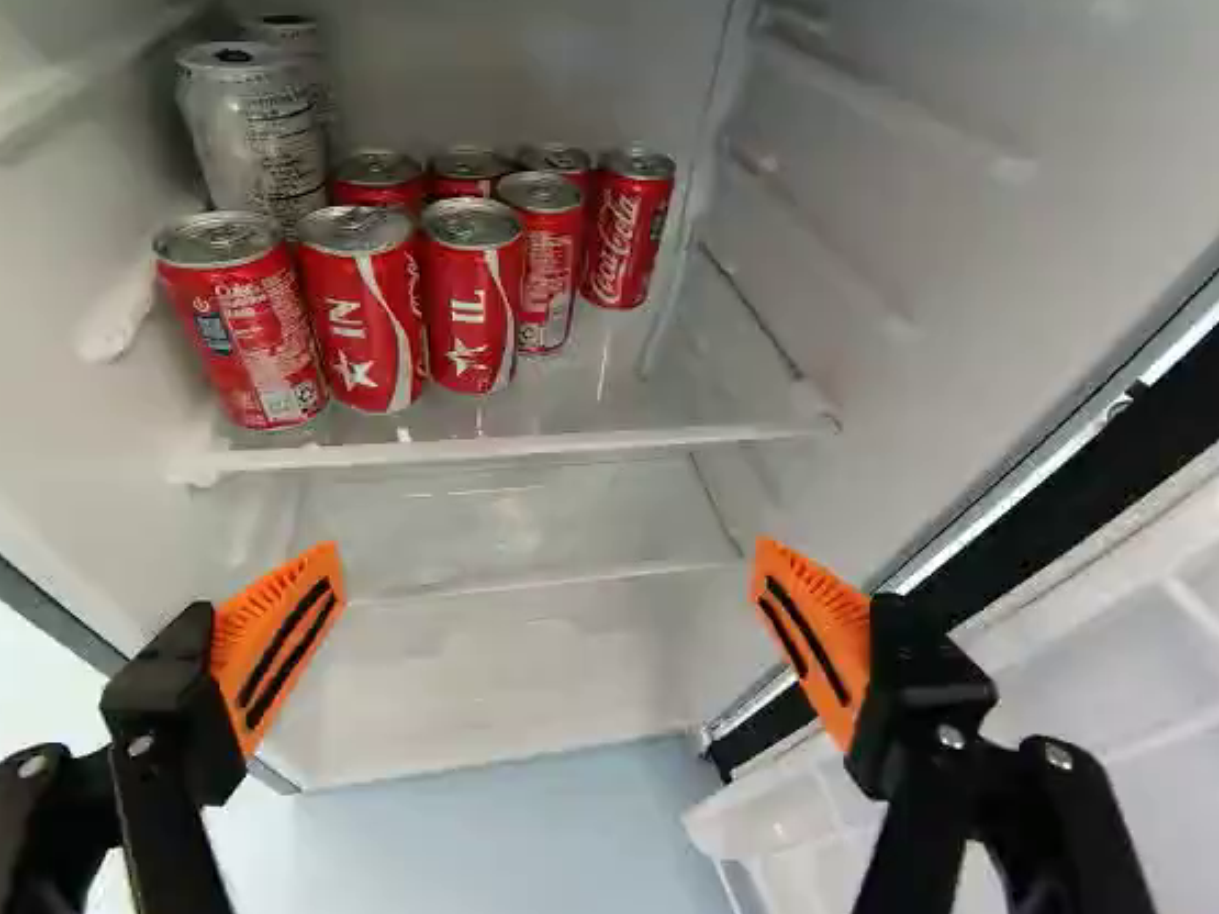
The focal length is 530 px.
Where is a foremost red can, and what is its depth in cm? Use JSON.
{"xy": [222, 262], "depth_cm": 22.8}
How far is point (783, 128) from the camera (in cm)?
37.4
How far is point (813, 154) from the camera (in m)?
0.35
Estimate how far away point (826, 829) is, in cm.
31.8
